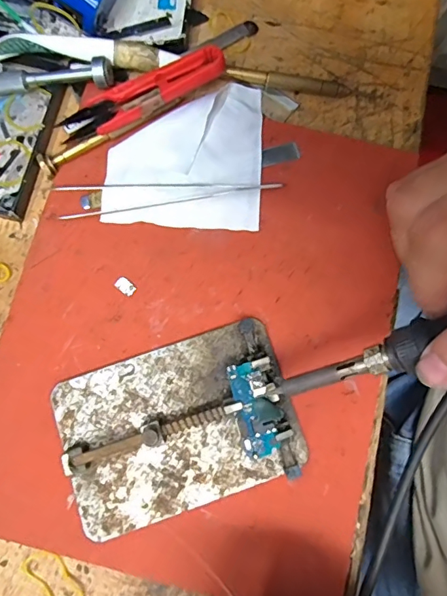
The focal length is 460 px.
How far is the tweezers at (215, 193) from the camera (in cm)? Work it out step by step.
Edges: (81, 197), (283, 185)
True size across the view ≈ 11.5 cm
Apparent size = √((283 - 81)² + (197 - 185)²) = 202 px
Distance = focal length · true size / apparent size = 460 · 11.5 / 202 = 26.2 cm
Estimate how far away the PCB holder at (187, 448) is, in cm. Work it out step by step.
Edges: (65, 474), (287, 399)
True size across the view ≈ 11.8 cm
Apparent size = √((287 - 65)² + (474 - 399)²) = 234 px
Distance = focal length · true size / apparent size = 460 · 11.8 / 234 = 23.2 cm
